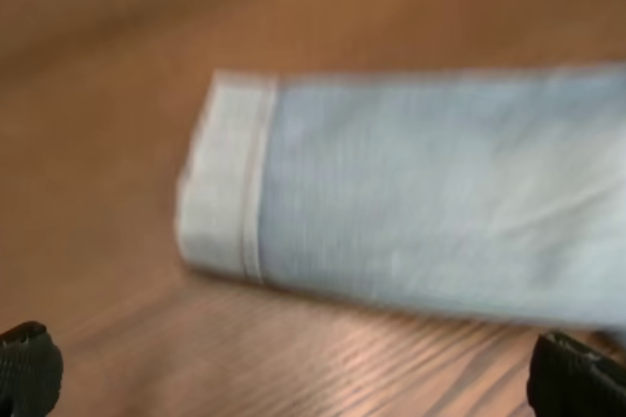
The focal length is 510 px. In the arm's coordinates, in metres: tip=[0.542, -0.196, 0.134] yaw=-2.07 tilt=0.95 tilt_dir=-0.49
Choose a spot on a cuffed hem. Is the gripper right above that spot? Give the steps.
Cuffed hem: pixel (222, 174)
Where the gripper would land: (293, 403)
Error right in the picture ≈ -0.032 m
Error up in the picture ≈ 0.091 m
Picture right, in the arm's axes = (cos(yaw), sin(yaw)) = (cos(-2.07), sin(-2.07)) = (-0.479, -0.878)
Picture up, in the arm's axes = (-sin(yaw), cos(yaw)) = (0.878, -0.479)
Move = error right · picture right + error up · picture up = -0.032 · (-0.479, -0.878) + 0.091 · (0.878, -0.479) = (0.095, -0.015) m
Target = tip + move = (0.542, -0.196) + (0.095, -0.015) = (0.637, -0.211) m
Length of the move = √(0.095² + (-0.015)²) = 0.096 m
Lined up (within 0.02 m)? 0.096 ≥ 0.02, so no
